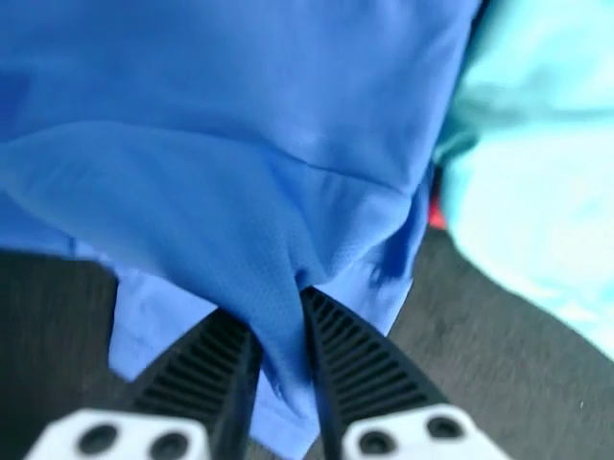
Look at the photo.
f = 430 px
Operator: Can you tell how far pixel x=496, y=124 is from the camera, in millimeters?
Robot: Approx. 169mm
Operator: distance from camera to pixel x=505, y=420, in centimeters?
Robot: Approx. 23.6cm
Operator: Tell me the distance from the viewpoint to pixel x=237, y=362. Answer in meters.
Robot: Approx. 0.097m
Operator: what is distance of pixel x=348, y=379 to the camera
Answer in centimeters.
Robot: Approx. 9.1cm
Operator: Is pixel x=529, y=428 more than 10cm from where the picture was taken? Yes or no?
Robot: Yes
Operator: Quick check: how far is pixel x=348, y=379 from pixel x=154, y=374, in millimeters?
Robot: Approx. 40mm
